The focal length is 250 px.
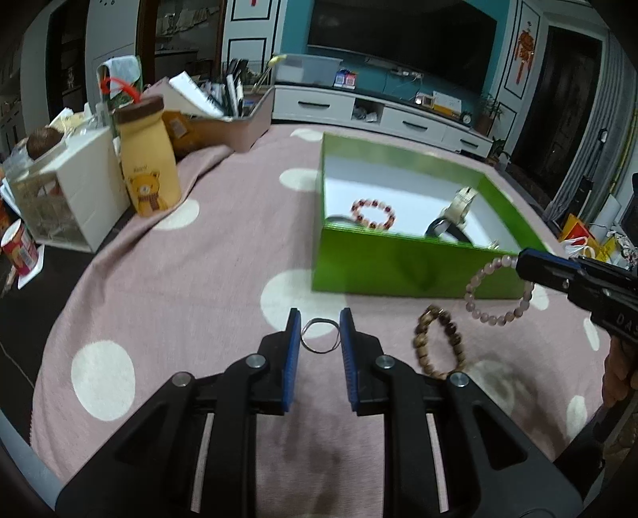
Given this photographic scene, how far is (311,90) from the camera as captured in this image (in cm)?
149.6

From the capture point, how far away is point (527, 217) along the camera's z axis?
42.5 centimetres

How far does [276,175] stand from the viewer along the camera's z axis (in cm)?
34.5

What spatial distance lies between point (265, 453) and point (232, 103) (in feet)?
1.579

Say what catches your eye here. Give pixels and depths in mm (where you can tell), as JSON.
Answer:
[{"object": "silver ring", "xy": [319, 337]}, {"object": "pink bead bracelet", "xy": [498, 291]}, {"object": "pink cloth", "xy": [179, 279], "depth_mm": 197}]

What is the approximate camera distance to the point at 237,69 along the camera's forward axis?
37.0cm

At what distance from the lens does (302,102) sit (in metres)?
1.564

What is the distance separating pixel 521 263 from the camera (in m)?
0.121

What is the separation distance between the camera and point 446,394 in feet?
0.199

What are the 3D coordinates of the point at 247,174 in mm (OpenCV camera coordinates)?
(-105, -115, 338)

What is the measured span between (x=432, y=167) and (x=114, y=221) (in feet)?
1.491

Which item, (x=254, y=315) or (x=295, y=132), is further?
(x=295, y=132)

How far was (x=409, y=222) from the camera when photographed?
0.305 m

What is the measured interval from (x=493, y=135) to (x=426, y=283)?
9.205ft

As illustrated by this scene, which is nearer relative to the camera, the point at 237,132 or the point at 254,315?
the point at 254,315

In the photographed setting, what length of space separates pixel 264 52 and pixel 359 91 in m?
0.857

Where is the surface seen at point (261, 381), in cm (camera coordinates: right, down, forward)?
(-1.9, 4.3, 7.2)

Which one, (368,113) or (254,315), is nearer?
(254,315)
